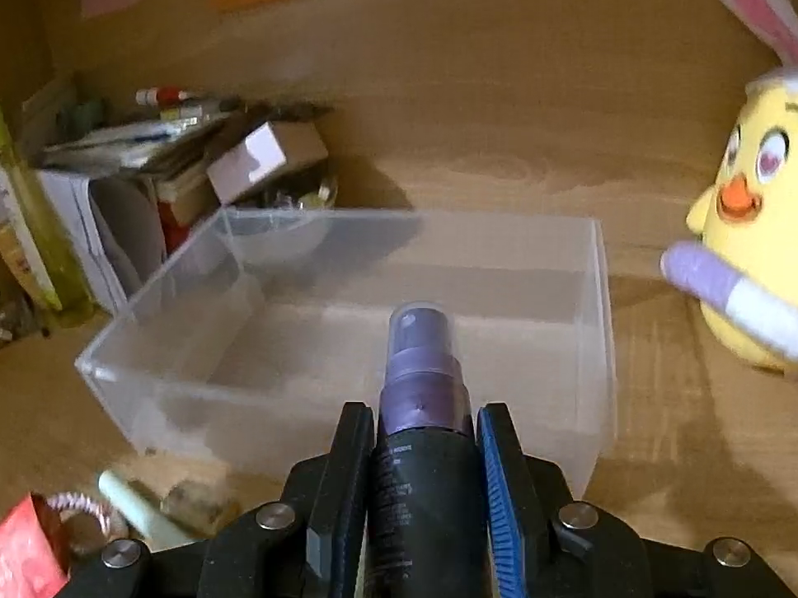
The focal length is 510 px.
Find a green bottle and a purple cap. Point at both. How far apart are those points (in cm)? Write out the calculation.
Green bottle: at (55, 270), depth ≈ 36.6 cm
Purple cap: at (426, 393), depth ≈ 11.0 cm
Difference across the image ≈ 32.6 cm
Depth difference = 36.6 − 11.0 = 25.6 cm
Total distance = √(difference across the image² + depth difference²) = √(32.6² + 25.6²) = 41.5 cm
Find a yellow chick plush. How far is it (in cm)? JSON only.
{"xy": [797, 266], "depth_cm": 20.1}
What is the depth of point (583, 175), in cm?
37.5
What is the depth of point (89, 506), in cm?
23.6
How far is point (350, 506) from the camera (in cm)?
8.0
